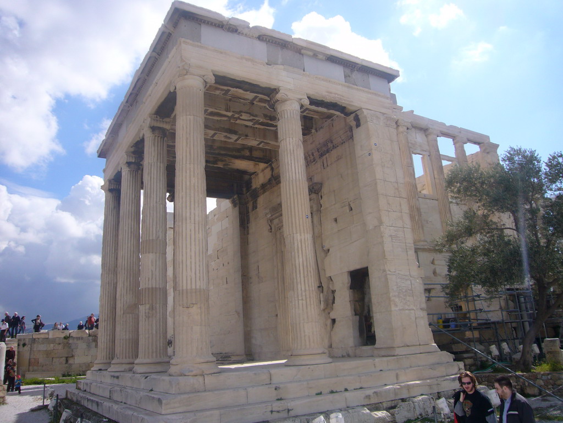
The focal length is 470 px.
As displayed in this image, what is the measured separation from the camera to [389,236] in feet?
43.9

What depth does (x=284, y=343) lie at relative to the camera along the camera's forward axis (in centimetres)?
1741

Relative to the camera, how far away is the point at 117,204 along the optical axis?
18422mm

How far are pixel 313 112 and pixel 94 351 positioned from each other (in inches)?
686

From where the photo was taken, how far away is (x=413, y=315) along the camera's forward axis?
12.9 metres

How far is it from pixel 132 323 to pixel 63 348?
11896mm

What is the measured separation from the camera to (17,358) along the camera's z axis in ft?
75.3

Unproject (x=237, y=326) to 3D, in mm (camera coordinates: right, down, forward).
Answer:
(-1846, 4841, 19906)

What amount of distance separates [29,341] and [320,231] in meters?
16.4

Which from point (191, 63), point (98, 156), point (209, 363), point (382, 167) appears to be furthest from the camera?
point (98, 156)

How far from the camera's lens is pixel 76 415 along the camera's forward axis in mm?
12125

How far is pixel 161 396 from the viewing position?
28.7ft

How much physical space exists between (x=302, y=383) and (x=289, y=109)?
7175mm

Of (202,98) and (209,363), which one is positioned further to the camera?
(202,98)

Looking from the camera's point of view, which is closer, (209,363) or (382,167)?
(209,363)

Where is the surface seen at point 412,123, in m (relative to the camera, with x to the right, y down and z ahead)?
(7.34, -4.96, 26.50)

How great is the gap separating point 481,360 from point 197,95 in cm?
1204

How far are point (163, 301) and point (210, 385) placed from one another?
14.4 feet

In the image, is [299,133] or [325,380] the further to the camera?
[299,133]

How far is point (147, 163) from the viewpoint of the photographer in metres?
14.0

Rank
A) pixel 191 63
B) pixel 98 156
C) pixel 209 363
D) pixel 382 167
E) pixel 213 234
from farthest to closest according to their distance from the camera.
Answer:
pixel 213 234
pixel 98 156
pixel 382 167
pixel 191 63
pixel 209 363

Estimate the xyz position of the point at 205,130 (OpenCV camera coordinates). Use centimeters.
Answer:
(-269, -287, 1667)

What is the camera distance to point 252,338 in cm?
1964
